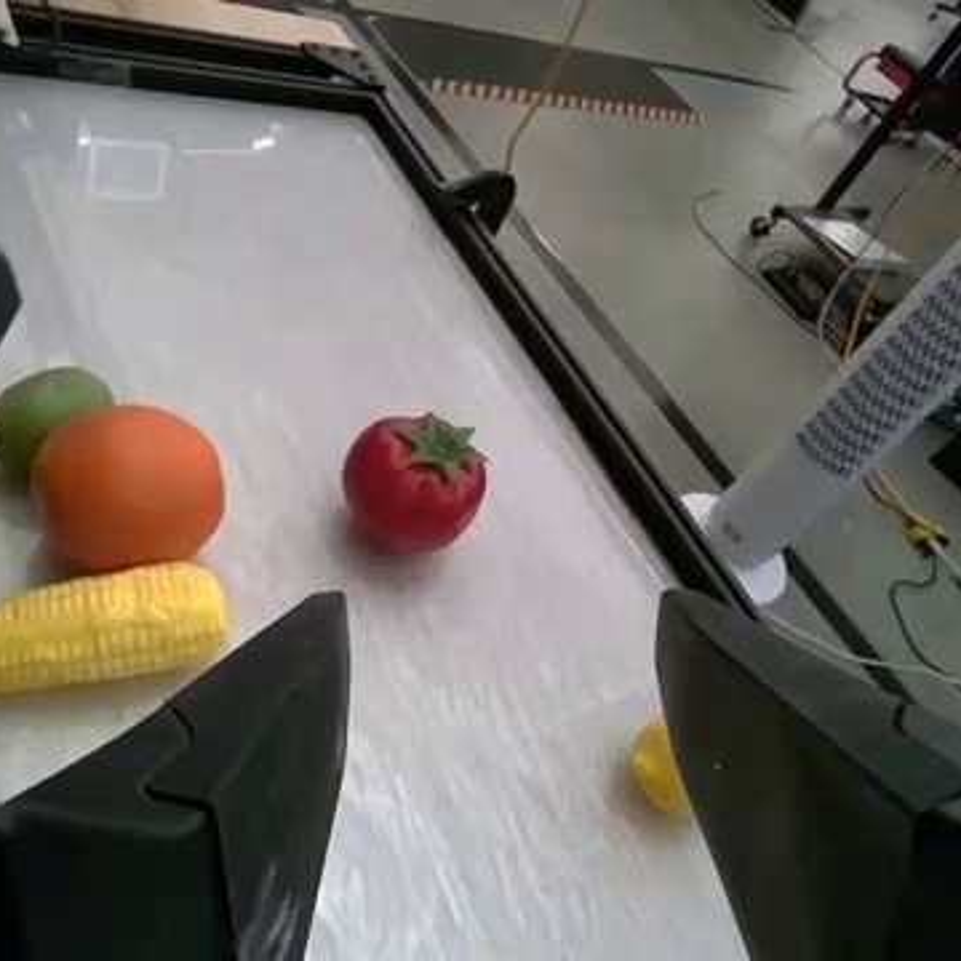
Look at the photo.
Of the yellow corn cob and the green lime, the fingertips are closer to the yellow corn cob.
